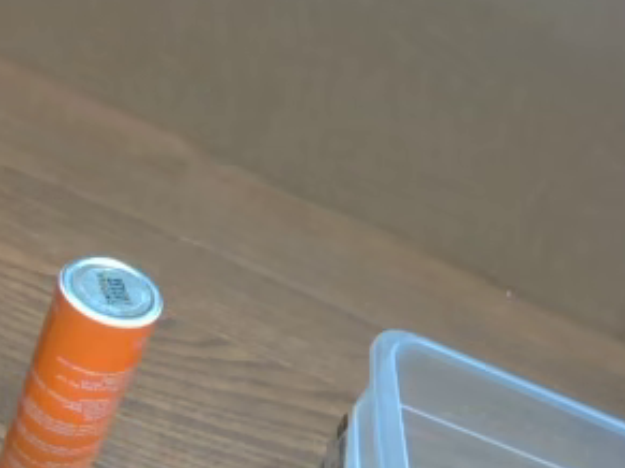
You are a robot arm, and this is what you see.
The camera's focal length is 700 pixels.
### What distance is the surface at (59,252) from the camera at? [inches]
15.7 in.

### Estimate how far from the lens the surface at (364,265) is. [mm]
571 mm.

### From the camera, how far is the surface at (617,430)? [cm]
29.5 cm.

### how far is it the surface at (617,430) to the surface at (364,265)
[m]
0.293 m.

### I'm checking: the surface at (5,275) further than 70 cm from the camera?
No.

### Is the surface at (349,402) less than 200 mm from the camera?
No.

